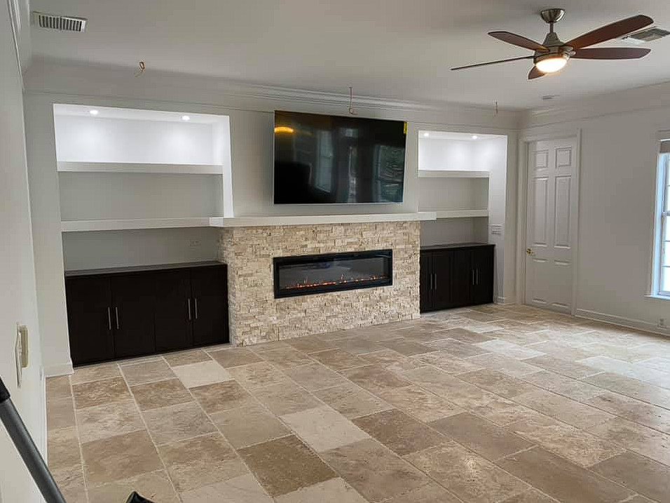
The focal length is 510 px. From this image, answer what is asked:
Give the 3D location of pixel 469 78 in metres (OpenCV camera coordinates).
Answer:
(1.39, -1.79, 5.34)

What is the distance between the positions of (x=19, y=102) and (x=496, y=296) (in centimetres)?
660

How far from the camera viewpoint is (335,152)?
19.9 feet

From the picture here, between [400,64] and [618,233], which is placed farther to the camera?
[618,233]

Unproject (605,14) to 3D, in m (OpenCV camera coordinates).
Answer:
(1.85, -1.62, 3.51)

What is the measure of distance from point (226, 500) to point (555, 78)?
5.01 meters

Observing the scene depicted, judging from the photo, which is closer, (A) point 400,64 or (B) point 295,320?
(A) point 400,64

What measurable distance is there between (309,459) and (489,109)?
5.74 metres

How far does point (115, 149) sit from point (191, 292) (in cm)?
179

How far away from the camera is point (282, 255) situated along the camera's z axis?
5918mm

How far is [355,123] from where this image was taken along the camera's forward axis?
6.14 m

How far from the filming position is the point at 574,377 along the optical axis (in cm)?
459

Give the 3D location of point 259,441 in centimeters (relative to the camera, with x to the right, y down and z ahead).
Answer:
(-51, 128, 345)

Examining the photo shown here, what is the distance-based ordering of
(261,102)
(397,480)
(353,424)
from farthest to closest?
(261,102)
(353,424)
(397,480)

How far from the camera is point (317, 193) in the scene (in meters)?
6.06

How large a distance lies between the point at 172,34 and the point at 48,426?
300 centimetres

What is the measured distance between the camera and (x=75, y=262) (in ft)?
17.7

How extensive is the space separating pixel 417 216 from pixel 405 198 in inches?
12.4

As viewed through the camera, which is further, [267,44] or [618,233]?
[618,233]

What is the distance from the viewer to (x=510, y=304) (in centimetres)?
777

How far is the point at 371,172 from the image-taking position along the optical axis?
6383 mm

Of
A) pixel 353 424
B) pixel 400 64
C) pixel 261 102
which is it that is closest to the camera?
pixel 353 424

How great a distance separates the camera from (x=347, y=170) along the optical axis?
20.3 feet
